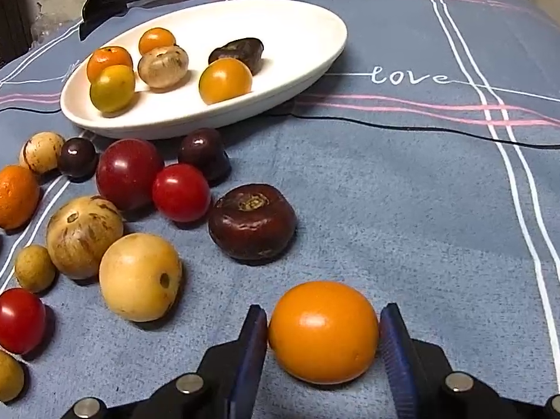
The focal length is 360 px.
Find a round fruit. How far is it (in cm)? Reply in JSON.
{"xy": [324, 332], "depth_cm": 10.7}
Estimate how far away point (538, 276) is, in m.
0.155
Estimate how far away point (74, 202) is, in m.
0.156
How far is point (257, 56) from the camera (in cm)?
26.7
